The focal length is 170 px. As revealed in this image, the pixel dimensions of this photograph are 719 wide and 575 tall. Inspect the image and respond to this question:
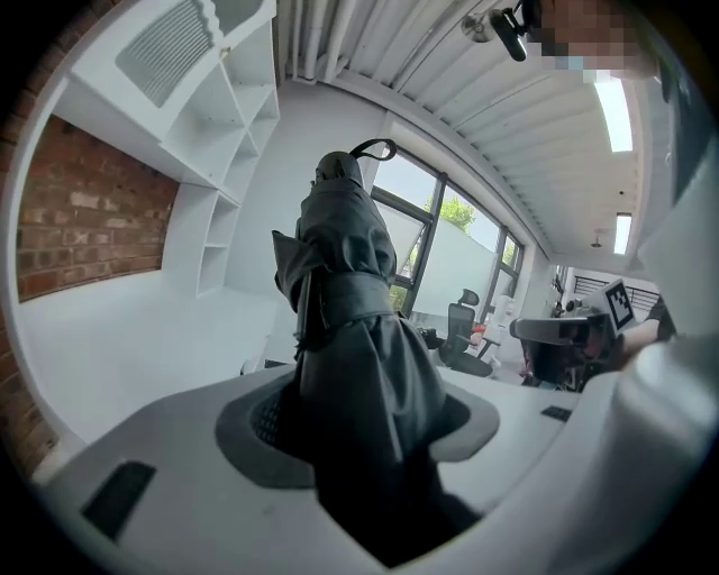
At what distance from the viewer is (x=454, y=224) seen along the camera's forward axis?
84.33 inches

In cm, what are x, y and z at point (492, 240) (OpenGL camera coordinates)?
(237.3, 79.4, -253.3)

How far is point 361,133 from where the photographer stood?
3.960 ft

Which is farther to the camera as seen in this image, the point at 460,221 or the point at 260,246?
the point at 460,221

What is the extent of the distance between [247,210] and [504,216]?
349.7cm

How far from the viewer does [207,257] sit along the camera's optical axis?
76.9 cm

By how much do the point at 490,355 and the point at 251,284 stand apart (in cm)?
263.2

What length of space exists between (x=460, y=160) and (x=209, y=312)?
2.62m

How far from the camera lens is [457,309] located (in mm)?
1930

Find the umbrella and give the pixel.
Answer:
(351, 338)

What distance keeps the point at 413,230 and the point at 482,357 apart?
5.973 ft

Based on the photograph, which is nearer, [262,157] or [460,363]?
[262,157]

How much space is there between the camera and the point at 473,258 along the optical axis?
2.37 meters

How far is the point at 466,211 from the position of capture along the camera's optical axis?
2193 mm

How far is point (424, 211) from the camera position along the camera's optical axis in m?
1.88

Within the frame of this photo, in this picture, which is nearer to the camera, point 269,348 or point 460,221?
point 269,348

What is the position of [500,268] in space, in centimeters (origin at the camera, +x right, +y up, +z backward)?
(266.5, 30.6, -267.3)

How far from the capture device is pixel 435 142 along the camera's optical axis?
4.698ft
